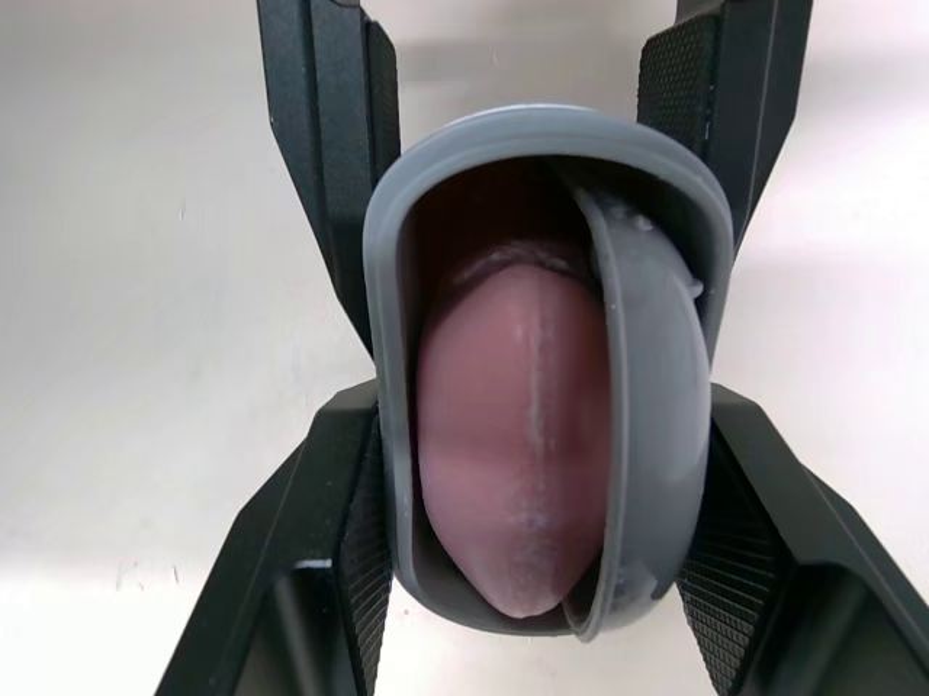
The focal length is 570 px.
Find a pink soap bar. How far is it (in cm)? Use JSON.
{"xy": [514, 358], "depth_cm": 5.6}
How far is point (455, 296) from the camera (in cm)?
6.3
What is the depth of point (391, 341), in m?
0.061
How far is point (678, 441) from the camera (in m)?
0.057
